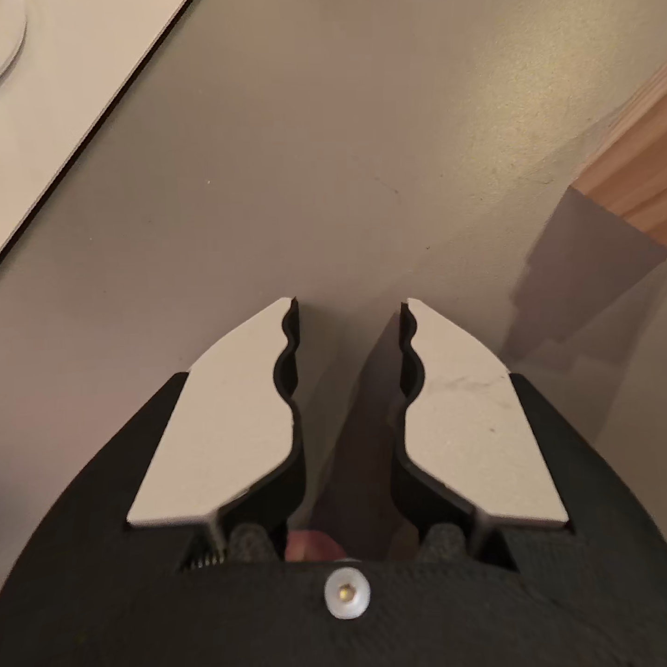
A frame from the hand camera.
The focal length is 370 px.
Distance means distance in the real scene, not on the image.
| line length the point at x=449, y=430 to the point at x=564, y=325 | 9.8 centimeters |
| the point at x=449, y=430 or the point at x=225, y=231 nearer camera | the point at x=449, y=430 |
| the point at x=31, y=470 distance from viewpoint | 14.0 centimeters |
| camera depth of the point at x=550, y=328 | 14.3 centimeters |
